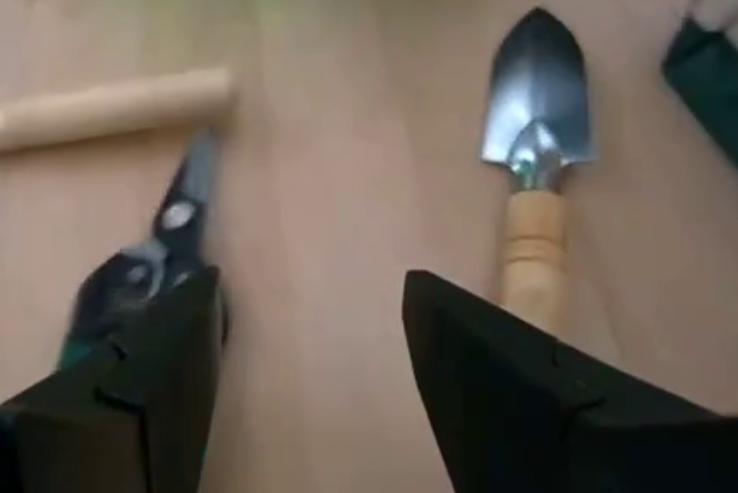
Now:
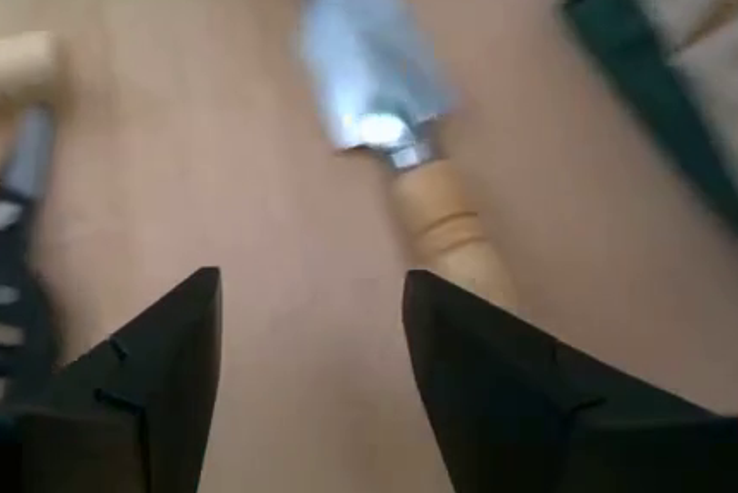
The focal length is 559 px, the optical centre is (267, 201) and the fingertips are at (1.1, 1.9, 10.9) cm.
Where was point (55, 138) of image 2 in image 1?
[219, 154]
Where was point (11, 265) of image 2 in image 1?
[187, 256]
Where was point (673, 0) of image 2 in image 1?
out of view
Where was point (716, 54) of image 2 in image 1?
out of view
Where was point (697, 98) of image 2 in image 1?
out of view
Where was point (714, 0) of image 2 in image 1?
out of view
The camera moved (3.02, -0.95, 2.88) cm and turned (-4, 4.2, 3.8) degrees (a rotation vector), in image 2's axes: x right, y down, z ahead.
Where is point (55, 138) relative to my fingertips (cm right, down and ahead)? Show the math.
Same point in image 1: (219, 154)
Lens distortion: small
Corrected for the turn = (219, 154) rotated by (4, -4.2, -3.8) degrees = (172, 119)
Shift in x = 172 − 55 = 117 px
Pixels from centre = 172 − 267 = -95 px
Depth = (focal length × move right − pixels from centre × move ahead) ÷ shift = (559 × 3.02 − (-95) × 2.88) ÷ 117 = (1688.18 − (-273.6)) ÷ 117 = 1961.78 ÷ 117 = 16.8 cm
Right of the camera = (x − centre x) × depth ÷ focal length = (55 − 267) × 16.8 ÷ 559 = -6.4 cm
Down from the camera = (y − centre y) × depth ÷ focal length = (138 − 201) × 16.8 ÷ 559 = -1.9 cm
Offset = (right, down, depth) − fingertips = (-6.4, -1.9, 16.8) − (1.1, 1.9, 10.9) = (-7.5, -3.8, 5.9) cm
Between the fingers? no
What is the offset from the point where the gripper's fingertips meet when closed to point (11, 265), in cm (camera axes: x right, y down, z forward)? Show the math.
Same point in image 1: (187, 256)
Lens distortion: small
Corrected for the turn = (187, 256) rotated by (4, -4.2, -3.8) degrees = (148, 224)
Shift in x = 148 − 11 = 137 px
Pixels from centre = 148 − 267 = -119 px
Depth = (focal length × move right − pixels from centre × move ahead) ÷ shift = (559 × 3.02 − (-119) × 2.88) ÷ 137 = (1688.18 − (-342.72)) ÷ 137 = 2030.9 ÷ 137 = 14.8 cm
Right of the camera = (x − centre x) × depth ÷ focal length = (11 − 267) × 14.8 ÷ 559 = -6.8 cm
Down from the camera = (y − centre y) × depth ÷ focal length = (265 − 201) × 14.8 ÷ 559 = 1.7 cm
Offset = (right, down, depth) − fingertips = (-6.8, 1.7, 14.8) − (1.1, 1.9, 10.9) = (-7.9, -0.2, 3.9) cm
Between the fingers? no
